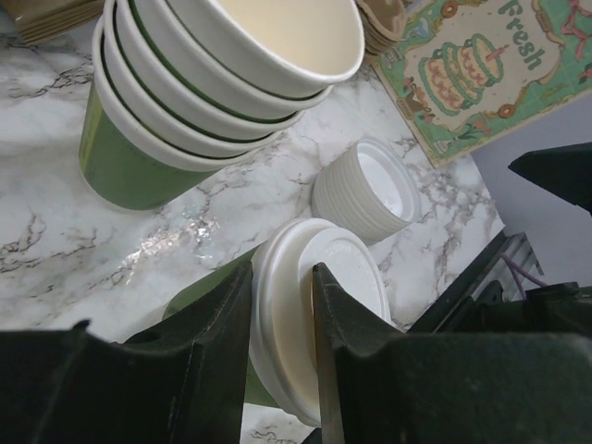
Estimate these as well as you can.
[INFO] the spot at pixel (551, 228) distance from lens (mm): 677
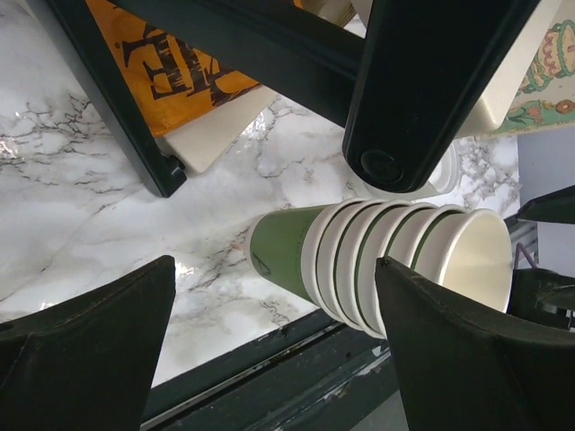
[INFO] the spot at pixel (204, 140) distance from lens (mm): 260
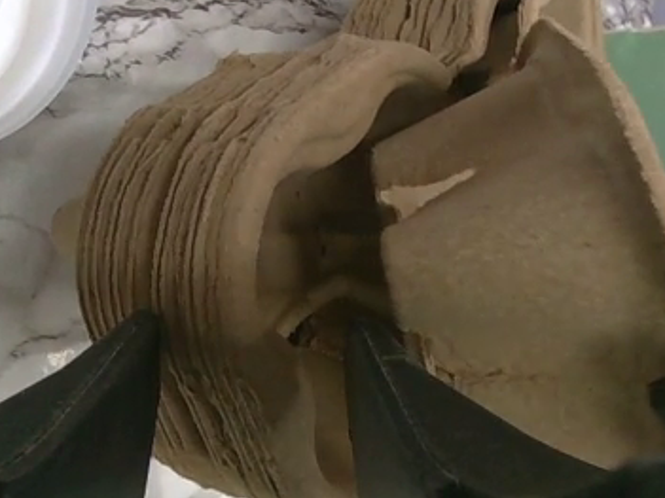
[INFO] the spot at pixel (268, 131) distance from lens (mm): 141
